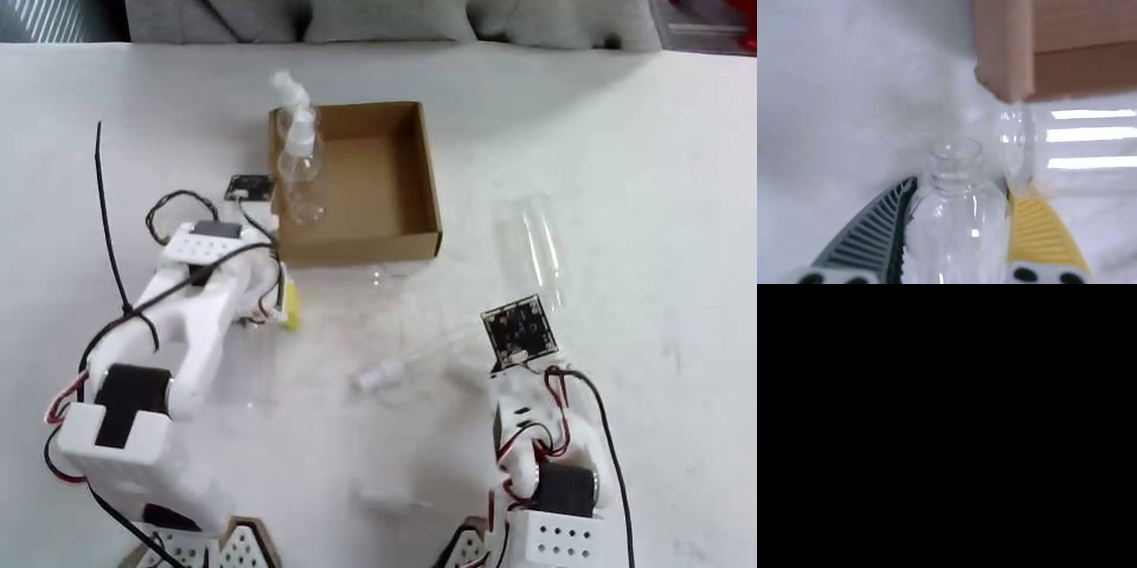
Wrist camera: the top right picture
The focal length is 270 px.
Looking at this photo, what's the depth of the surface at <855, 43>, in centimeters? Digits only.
11.4

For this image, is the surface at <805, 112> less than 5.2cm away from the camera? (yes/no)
no

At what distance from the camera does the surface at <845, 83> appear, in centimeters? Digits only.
12.1

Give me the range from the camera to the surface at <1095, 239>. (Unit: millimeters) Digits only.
141

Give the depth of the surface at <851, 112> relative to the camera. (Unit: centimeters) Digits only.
12.6

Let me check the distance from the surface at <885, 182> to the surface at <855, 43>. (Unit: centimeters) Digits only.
7.0

